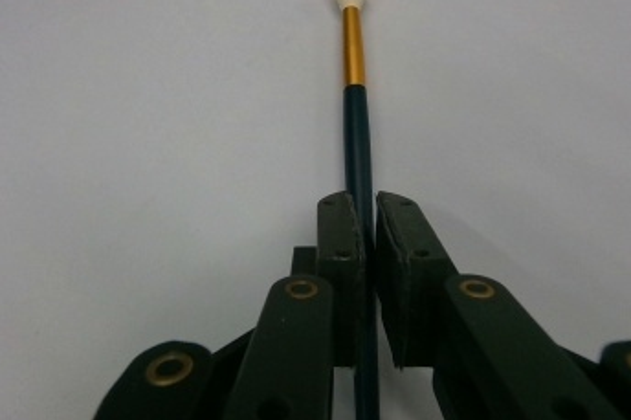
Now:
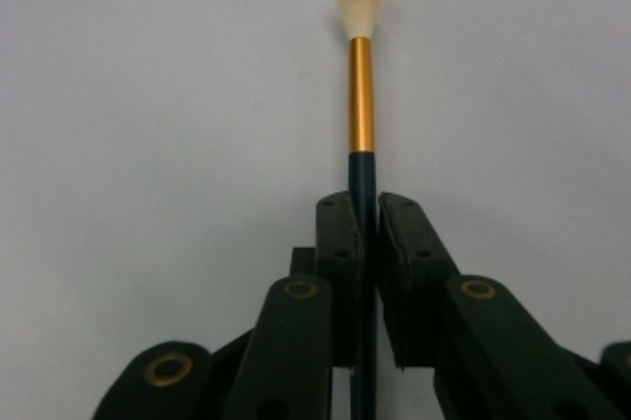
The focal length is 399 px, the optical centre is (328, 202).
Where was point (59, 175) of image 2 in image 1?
[57, 116]
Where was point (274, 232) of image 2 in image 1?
[264, 153]
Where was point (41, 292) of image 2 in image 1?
[27, 217]
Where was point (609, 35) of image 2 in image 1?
[540, 3]
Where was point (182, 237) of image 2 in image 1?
[175, 162]
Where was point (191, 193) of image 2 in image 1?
[185, 125]
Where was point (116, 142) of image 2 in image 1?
[114, 88]
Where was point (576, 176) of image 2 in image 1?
[532, 101]
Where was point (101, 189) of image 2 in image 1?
[97, 126]
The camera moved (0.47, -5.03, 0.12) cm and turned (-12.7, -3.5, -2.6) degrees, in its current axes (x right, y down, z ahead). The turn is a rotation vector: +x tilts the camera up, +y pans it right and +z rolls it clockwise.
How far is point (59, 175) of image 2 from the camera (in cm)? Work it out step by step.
Match in image 1: (57, 116)
Lens distortion: small
Without the rotation = (57, 116) rotated by (12.7, 3.5, 2.6) degrees = (78, 10)
Shift in y = 10 - 175 = -165 px
Pixels from centre = 10 - 202 = -192 px
Depth = (focal length * move down - pixels from centre * move ahead) / shift = (399 * (-5.03) - (-192) * 0.12) / (-165) = (-2006.97 - (-23.04)) / (-165) = -1983.93 / (-165) = 12.0 cm
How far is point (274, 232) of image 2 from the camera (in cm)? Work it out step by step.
Match in image 1: (264, 153)
Lens distortion: small
Without the rotation = (264, 153) rotated by (12.7, 3.5, 2.6) degrees = (291, 57)
Shift in y = 57 - 232 = -175 px
Pixels from centre = 57 - 202 = -145 px
Depth = (focal length * move down - pixels from centre * move ahead) / shift = (399 * (-5.03) - (-145) * 0.12) / (-175) = (-2006.97 - (-17.4)) / (-175) = -1989.57 / (-175) = 11.4 cm
